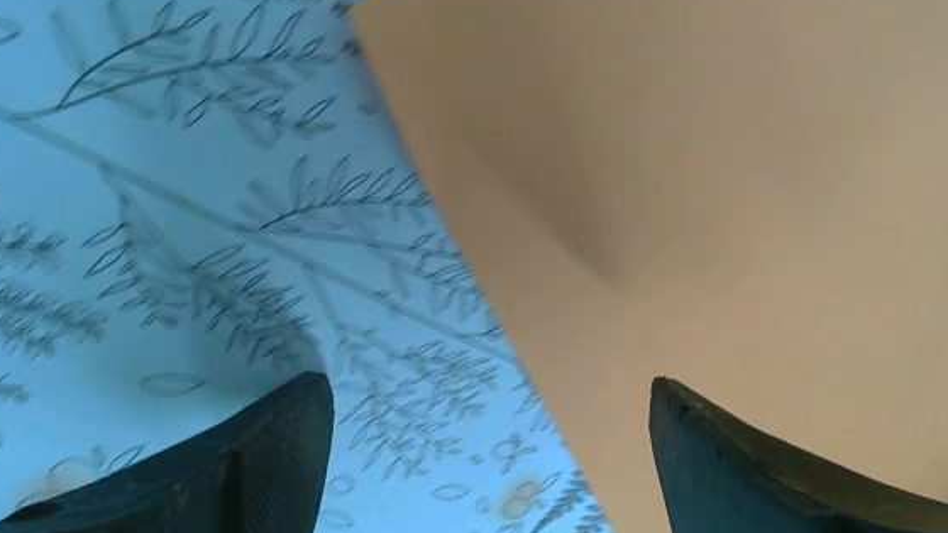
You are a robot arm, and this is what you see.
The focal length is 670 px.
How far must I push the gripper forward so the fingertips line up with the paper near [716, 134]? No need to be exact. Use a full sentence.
Only counting the approach direction, the paper near [716, 134] is forward of the fingertip plane by 0.06 meters.
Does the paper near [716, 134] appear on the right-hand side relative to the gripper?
yep
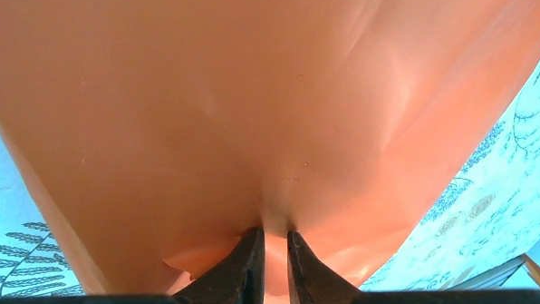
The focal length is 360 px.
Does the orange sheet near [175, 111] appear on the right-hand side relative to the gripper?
nope
